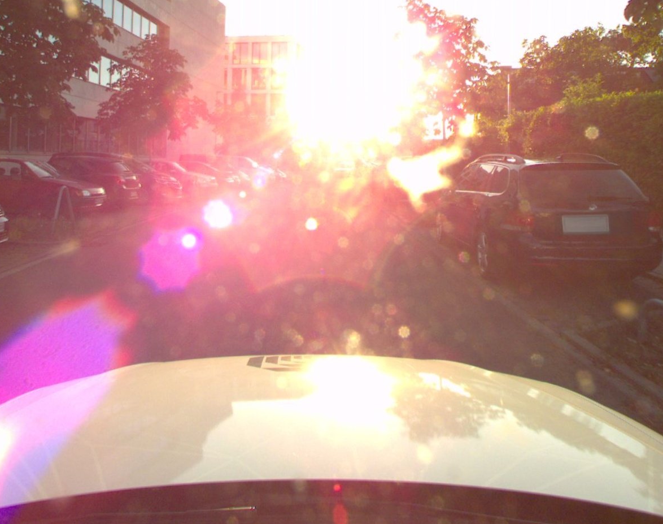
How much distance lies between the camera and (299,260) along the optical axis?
8160mm

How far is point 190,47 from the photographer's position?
3804 centimetres

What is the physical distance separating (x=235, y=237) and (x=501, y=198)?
18.3ft

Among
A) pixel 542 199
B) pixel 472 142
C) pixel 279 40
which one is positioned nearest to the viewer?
pixel 542 199

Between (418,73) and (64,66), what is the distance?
7.47 meters

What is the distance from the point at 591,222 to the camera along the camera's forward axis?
5950mm

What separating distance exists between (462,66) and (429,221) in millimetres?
3613

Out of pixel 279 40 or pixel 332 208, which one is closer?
pixel 332 208

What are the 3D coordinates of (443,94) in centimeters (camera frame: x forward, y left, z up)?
(1161, -240, 354)

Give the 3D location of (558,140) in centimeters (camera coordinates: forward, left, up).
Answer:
(1405, -569, 305)

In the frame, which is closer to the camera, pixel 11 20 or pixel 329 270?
pixel 329 270

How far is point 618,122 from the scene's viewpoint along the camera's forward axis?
11.4 metres

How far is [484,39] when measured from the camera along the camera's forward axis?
12.2 meters

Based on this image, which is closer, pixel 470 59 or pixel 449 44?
pixel 449 44

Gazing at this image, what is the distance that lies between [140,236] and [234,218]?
347 centimetres

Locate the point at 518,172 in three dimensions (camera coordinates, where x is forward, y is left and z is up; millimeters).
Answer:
(6306, -2084, 1013)

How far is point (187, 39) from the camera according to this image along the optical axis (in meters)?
37.2

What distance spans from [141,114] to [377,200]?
9.50 meters

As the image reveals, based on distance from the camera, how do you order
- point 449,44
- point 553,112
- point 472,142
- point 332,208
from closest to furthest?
point 449,44
point 553,112
point 332,208
point 472,142

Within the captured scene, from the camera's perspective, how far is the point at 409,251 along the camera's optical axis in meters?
8.83

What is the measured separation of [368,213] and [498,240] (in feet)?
28.6

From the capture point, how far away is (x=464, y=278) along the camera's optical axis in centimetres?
699

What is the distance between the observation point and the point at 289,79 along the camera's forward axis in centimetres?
6889
